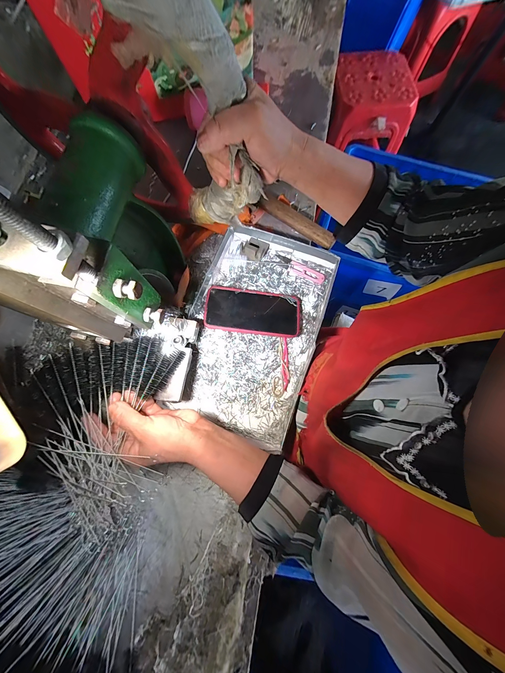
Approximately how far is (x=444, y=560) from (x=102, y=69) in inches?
17.34

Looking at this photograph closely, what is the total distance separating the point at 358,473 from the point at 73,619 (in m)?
0.404

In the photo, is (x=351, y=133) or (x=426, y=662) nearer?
(x=426, y=662)

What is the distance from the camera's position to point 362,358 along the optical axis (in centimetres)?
28.1

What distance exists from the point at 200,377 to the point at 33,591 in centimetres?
32.3

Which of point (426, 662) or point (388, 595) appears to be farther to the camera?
point (388, 595)

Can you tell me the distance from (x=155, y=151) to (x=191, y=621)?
1.910ft

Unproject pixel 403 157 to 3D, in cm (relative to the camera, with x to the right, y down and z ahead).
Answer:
(47.4, -56.2, 76.6)

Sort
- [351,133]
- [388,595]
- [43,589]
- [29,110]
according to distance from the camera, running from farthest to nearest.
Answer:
[351,133], [43,589], [29,110], [388,595]

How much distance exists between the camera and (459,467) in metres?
0.167

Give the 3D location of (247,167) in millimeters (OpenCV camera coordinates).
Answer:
(-5, -163, 235)

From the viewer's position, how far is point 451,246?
0.821 ft

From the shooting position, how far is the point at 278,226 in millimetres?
486

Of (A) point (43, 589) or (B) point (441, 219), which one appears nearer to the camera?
(B) point (441, 219)

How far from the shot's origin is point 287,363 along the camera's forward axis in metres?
0.415

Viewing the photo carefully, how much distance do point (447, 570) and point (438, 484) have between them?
1.89 inches

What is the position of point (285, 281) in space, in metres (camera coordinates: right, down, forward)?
(0.062, -0.103, 0.454)

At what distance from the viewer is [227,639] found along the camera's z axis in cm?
31.8

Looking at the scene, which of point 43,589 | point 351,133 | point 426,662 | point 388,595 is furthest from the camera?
point 351,133

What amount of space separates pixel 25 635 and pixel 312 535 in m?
0.349

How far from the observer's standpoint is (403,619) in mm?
179

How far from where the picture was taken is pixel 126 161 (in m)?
0.227

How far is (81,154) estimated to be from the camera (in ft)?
0.676
